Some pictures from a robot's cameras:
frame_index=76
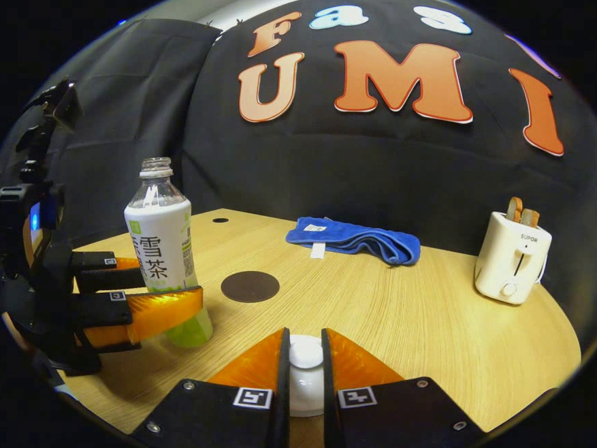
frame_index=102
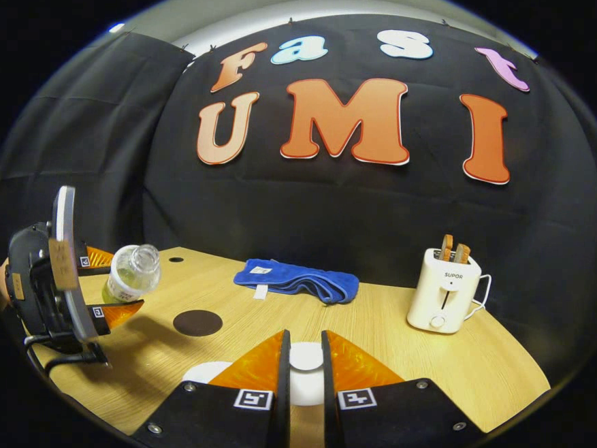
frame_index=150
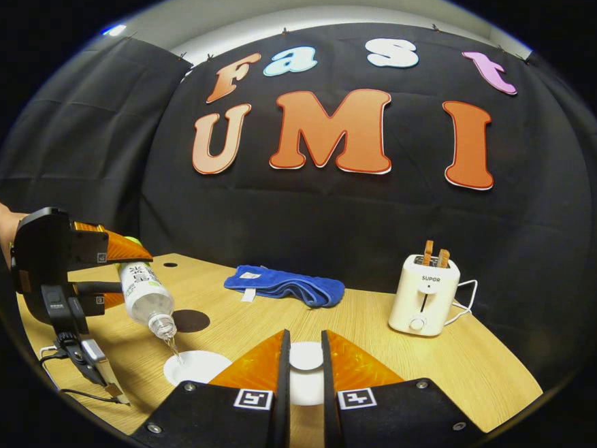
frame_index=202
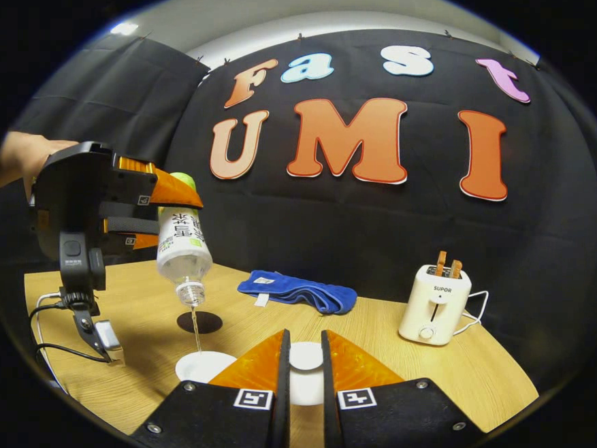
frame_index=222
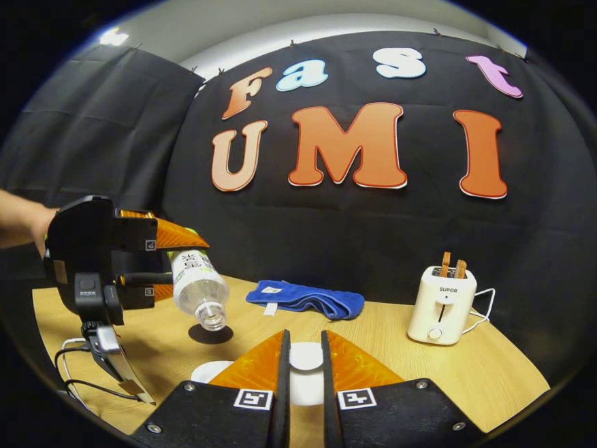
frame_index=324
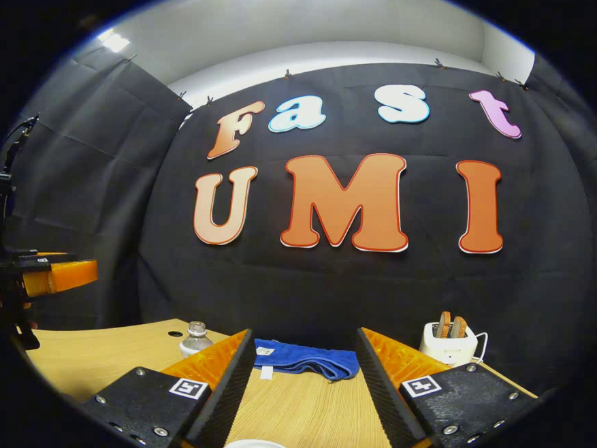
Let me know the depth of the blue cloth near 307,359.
436 mm
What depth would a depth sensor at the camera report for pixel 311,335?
547 mm
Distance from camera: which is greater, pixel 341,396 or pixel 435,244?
Pixel 435,244
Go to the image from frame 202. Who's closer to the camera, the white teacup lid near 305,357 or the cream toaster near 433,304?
The white teacup lid
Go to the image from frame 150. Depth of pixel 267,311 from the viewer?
450 mm
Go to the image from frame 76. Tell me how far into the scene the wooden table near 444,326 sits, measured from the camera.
216 mm
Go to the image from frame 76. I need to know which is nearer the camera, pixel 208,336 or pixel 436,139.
Pixel 208,336
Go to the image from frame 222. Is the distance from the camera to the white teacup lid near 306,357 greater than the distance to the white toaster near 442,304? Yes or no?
No
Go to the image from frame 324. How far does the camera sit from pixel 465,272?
416 mm
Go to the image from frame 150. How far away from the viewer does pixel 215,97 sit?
740 mm
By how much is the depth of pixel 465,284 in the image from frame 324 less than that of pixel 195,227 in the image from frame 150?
356 mm
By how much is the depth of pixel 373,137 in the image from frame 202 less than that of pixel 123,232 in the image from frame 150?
245 mm
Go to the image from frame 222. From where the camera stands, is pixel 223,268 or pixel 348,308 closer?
Pixel 348,308
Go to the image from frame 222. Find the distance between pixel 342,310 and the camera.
486 mm
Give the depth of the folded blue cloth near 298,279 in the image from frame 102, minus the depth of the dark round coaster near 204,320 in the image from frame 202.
133 mm
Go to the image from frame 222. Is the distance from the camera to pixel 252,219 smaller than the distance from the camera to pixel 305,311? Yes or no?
No
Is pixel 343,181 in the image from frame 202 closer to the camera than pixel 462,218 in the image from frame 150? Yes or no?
No
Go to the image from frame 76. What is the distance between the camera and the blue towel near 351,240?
484 mm
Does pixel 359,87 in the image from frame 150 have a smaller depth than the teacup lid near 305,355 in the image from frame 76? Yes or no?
No
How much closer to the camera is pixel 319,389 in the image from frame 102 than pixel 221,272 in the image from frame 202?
649 mm
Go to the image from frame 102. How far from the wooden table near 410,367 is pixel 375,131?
572 mm
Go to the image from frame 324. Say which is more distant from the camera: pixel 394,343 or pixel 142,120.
Pixel 142,120
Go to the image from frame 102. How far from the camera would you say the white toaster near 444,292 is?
293 mm
